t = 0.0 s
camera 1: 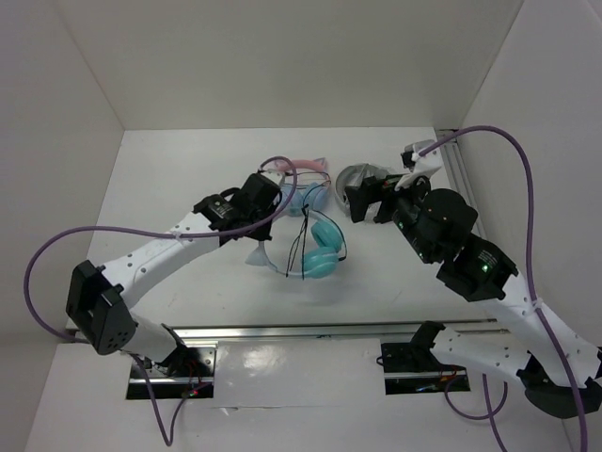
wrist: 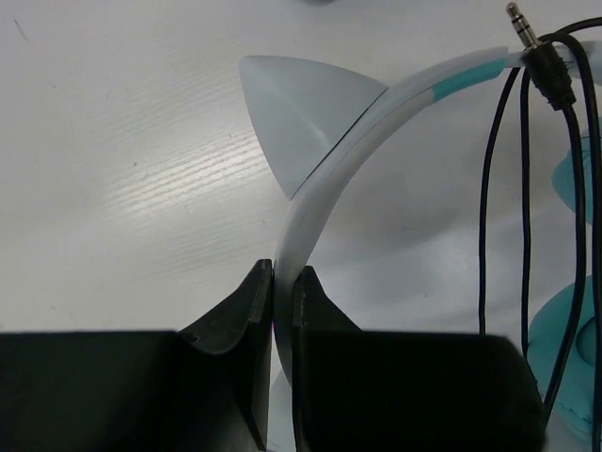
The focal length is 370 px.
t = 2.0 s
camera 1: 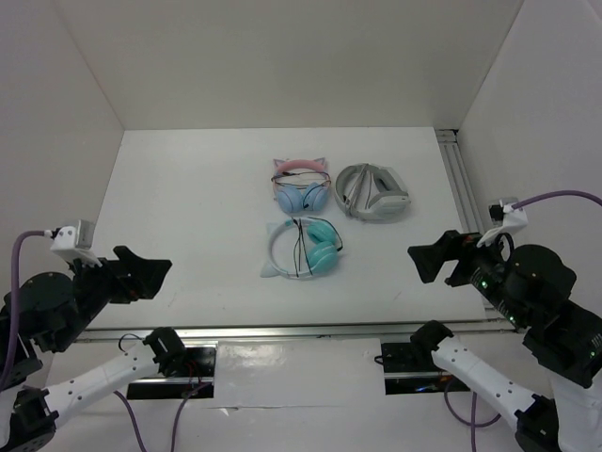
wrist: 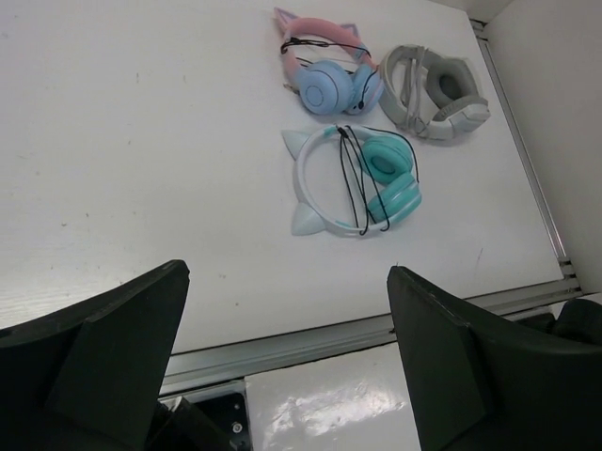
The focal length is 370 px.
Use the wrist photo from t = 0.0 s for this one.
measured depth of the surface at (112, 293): 31.1 centimeters
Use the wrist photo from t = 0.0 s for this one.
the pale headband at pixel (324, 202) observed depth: 11.7 centimeters
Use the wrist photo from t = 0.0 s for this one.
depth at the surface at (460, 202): 29.2 centimeters
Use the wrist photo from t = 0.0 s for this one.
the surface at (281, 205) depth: 29.3 centimeters
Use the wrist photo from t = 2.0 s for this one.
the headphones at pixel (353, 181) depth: 60.5 centimeters
